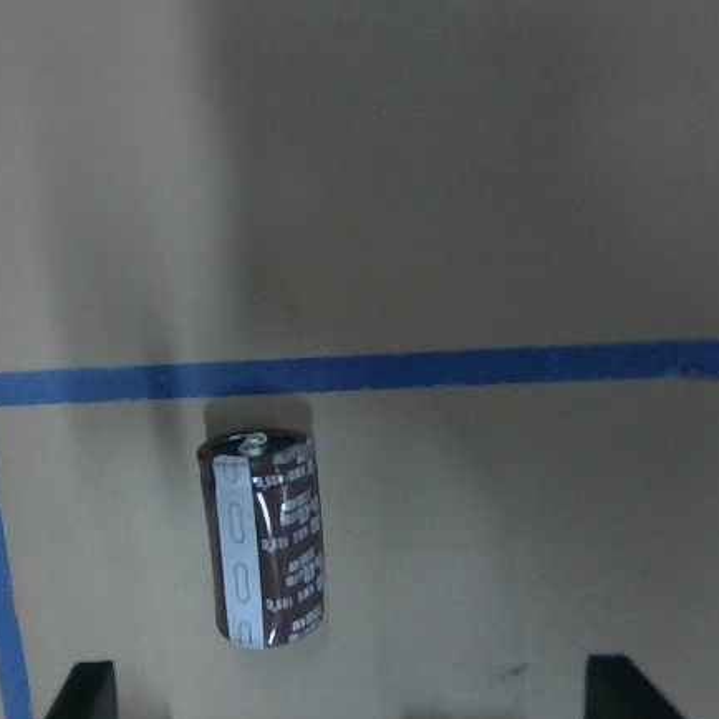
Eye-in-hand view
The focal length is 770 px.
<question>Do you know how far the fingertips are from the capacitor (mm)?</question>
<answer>approx 40mm</answer>
